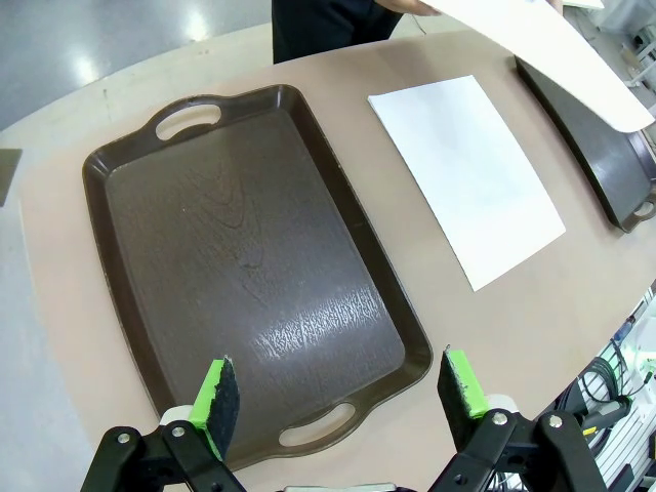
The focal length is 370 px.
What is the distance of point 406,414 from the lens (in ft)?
1.27

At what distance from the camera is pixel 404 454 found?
0.38 metres

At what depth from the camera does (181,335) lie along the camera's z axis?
359 millimetres

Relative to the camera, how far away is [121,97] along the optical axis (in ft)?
4.14

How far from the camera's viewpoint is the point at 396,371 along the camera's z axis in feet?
1.30

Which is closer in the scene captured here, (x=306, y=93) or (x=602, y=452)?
(x=306, y=93)

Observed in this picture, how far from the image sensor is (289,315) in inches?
15.25

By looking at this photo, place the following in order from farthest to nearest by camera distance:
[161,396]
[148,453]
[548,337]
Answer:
[548,337]
[161,396]
[148,453]

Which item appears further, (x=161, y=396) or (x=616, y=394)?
(x=616, y=394)

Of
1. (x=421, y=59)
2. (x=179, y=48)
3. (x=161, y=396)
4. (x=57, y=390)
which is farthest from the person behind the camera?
(x=179, y=48)

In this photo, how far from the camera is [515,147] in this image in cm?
51.8

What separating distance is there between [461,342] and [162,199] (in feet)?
1.28

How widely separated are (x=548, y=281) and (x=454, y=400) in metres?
0.45

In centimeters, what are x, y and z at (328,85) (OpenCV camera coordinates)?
(-0.7, -24.5, 47.3)

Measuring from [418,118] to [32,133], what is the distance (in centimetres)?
157.4

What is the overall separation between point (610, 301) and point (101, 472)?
0.67m

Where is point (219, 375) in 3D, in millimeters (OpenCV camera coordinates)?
(-39, 39, 119)

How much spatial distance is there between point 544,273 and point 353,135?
33.1 centimetres

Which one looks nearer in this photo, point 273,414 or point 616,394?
point 273,414

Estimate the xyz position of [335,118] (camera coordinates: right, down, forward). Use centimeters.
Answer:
(0.2, -18.9, 46.1)

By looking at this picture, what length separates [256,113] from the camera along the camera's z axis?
1.426ft

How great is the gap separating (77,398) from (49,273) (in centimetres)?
14.8

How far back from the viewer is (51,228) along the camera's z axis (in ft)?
1.16
